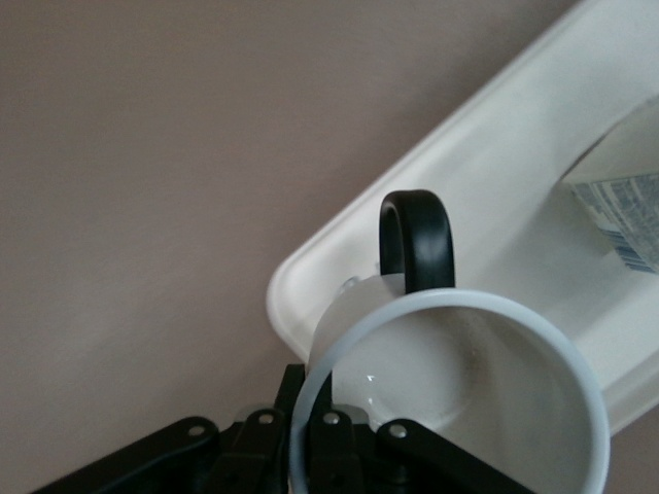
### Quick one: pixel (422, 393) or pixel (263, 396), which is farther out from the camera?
Pixel (263, 396).

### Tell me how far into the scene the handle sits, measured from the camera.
12.0cm.

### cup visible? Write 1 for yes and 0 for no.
1

